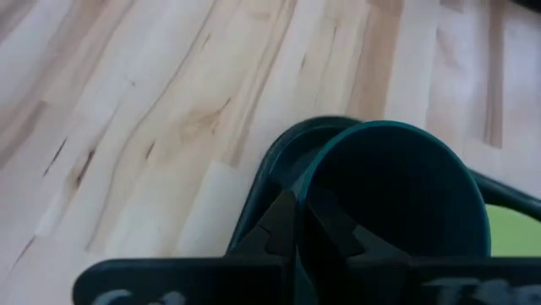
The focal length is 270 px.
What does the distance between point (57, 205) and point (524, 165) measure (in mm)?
403

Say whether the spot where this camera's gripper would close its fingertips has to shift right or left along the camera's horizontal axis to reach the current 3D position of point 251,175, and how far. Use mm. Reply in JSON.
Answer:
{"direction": "left", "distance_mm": 27}

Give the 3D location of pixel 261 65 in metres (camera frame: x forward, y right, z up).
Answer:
(0.243, -0.010, 0.079)

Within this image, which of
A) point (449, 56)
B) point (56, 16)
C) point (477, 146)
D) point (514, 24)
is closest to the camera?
point (56, 16)

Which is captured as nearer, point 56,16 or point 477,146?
point 56,16

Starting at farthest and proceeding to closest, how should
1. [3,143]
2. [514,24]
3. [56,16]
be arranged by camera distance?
[514,24] > [56,16] > [3,143]

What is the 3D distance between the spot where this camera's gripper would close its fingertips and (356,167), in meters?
0.054

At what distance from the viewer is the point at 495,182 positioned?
0.229 metres

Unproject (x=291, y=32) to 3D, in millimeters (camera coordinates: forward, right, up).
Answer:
(259, 17, 116)

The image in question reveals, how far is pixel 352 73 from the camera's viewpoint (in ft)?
0.852

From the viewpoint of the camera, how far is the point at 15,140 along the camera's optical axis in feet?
0.615

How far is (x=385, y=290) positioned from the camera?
0.042 metres

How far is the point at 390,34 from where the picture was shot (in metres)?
0.283

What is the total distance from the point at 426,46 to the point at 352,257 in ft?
1.003

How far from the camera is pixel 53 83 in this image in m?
0.203

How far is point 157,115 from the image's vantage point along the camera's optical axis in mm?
212

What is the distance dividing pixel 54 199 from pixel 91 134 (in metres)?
0.050

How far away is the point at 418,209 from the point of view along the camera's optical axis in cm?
13.7

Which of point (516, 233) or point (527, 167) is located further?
point (527, 167)

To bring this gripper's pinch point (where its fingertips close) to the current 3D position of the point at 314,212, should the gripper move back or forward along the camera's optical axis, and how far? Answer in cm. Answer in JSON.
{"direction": "back", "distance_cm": 2.5}

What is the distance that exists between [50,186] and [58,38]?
119 mm

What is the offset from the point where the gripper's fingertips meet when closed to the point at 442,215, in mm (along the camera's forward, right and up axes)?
(17, 69, -9)

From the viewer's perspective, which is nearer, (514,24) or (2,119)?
(2,119)

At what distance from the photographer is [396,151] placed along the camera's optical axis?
130 millimetres

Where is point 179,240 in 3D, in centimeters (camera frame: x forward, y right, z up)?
(18.9, -6.5, -5.9)

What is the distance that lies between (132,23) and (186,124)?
103mm
